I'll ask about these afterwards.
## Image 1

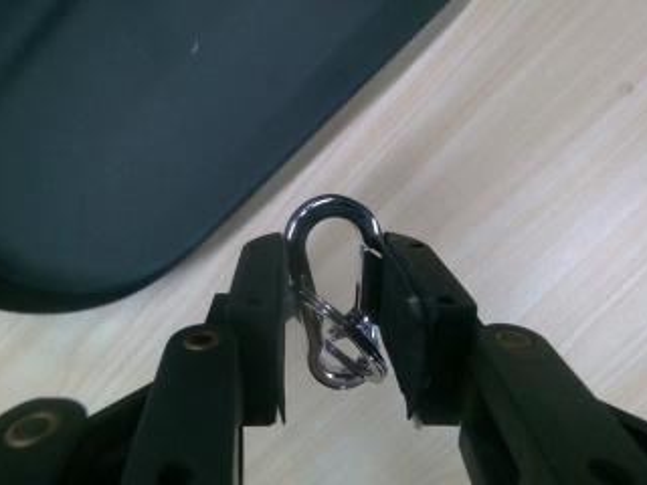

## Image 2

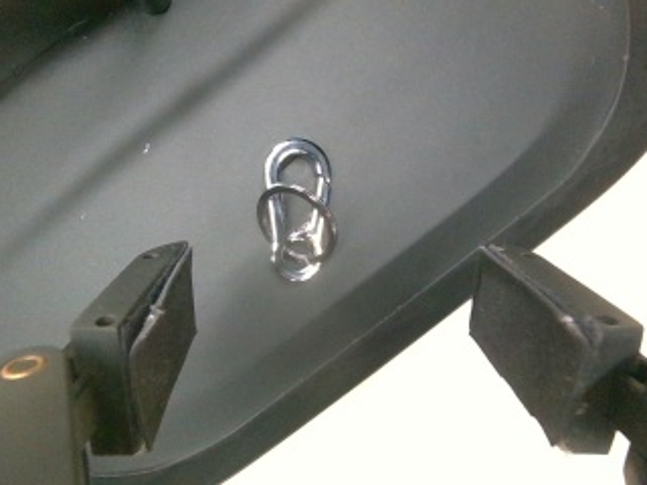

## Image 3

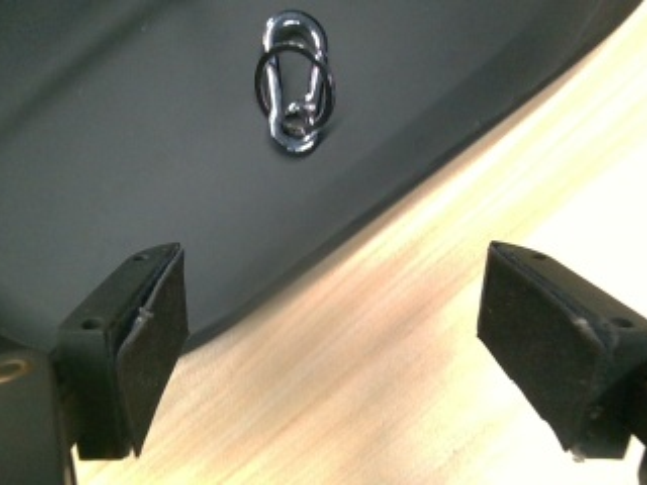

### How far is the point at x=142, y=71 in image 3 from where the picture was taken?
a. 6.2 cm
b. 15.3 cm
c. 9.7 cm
b

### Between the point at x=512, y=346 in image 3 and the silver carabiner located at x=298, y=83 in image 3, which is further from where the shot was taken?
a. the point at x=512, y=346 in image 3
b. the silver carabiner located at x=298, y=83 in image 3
b

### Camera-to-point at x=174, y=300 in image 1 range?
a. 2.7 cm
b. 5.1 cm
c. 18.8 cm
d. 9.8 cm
c

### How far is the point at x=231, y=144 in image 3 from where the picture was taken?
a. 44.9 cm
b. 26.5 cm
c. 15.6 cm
c

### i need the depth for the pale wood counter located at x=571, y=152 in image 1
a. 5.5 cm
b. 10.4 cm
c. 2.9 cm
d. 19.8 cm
d

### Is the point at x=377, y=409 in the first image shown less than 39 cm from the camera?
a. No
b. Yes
b

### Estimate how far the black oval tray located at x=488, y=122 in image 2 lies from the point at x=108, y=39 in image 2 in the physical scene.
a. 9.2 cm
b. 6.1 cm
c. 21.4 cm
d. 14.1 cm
d

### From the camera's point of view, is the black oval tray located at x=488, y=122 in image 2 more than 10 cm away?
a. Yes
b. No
a

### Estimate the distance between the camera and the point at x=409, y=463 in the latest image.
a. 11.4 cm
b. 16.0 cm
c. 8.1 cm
b

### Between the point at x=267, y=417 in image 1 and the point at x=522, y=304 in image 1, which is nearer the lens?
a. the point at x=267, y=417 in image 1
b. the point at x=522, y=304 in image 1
a

